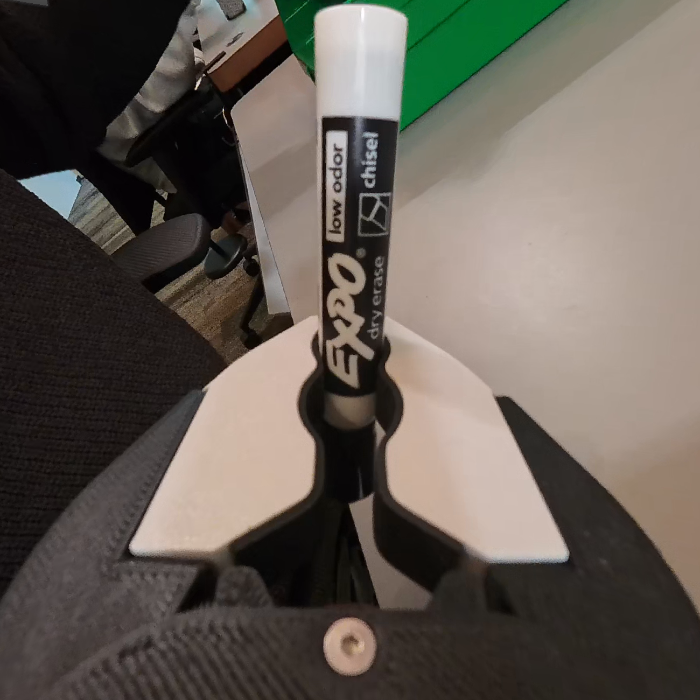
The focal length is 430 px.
> Estimate the real-world distance between the point at (501, 341) and the point at (301, 16).
1: 43 centimeters
2: 77 centimeters
1
> Estimate the real-world distance between the point at (56, 336) and the point at (203, 92).
1: 124 centimeters
2: 187 centimeters
3: 81 centimeters
3
> Estimate the real-world distance between the point at (123, 48) and the point at (278, 519).
1: 50 centimeters
2: 107 centimeters
3: 23 centimeters
1
